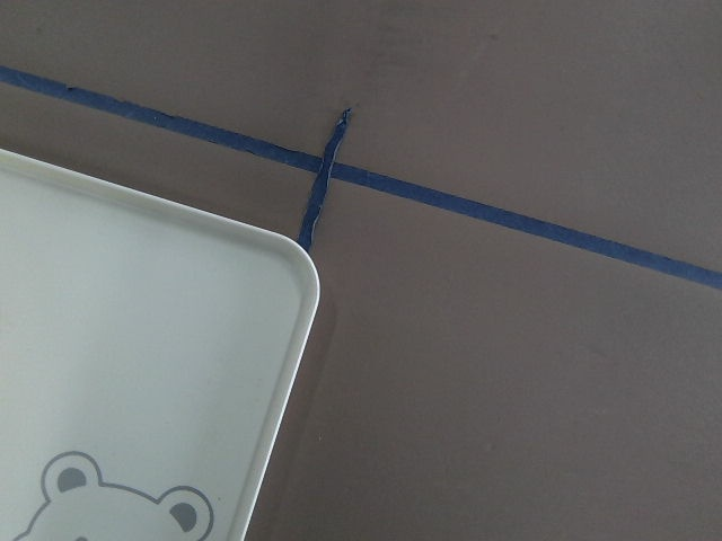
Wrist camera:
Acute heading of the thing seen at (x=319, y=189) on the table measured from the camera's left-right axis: 74°
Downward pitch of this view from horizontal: 86°
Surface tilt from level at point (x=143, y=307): 0°
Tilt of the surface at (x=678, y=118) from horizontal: 0°
